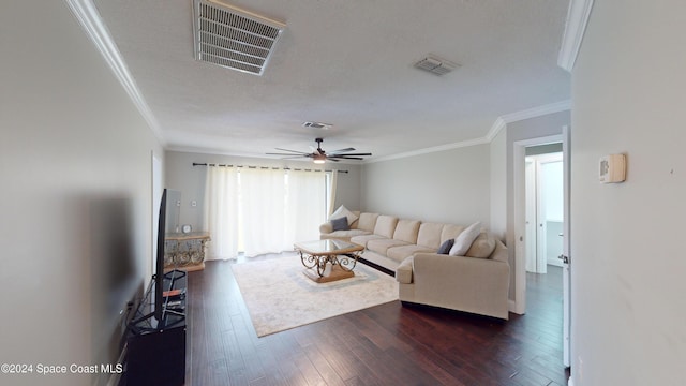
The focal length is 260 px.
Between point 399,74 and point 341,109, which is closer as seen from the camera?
point 399,74

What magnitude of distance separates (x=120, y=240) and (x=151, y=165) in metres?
1.78

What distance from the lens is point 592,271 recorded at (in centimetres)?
133

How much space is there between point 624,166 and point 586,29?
3.11ft

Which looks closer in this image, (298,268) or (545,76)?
(545,76)

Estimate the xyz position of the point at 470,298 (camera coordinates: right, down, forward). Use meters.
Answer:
(1.52, 1.26, 3.09)

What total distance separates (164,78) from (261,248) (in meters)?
4.59

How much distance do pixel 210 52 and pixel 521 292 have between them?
4.02 metres

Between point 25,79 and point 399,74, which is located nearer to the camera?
point 25,79

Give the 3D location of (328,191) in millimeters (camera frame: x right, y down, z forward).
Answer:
(-400, -44, 7148)

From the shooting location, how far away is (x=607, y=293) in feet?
3.63

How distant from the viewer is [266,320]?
3059 mm

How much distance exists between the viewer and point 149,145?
3.38 m

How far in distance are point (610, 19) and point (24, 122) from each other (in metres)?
2.29

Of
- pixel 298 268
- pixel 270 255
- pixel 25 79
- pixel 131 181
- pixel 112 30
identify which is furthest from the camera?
pixel 270 255

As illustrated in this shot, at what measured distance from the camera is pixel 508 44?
164 centimetres

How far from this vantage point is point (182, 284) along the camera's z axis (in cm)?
308

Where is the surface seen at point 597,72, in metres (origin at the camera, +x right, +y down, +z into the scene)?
(1.21, -0.57, 1.23)

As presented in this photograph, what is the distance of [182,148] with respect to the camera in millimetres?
5320

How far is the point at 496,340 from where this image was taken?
8.63 ft

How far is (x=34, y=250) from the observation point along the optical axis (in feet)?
3.38

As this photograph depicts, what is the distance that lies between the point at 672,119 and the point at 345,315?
314cm

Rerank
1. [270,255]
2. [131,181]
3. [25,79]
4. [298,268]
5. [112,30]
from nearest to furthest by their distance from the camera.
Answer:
[25,79], [112,30], [131,181], [298,268], [270,255]
